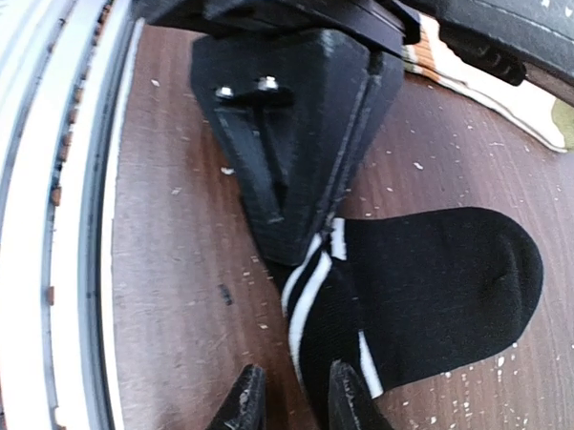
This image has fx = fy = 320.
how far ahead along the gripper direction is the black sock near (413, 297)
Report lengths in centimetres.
4.5 centimetres.
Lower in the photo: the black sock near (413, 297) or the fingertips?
The fingertips.
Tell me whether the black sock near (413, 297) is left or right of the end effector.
Right.
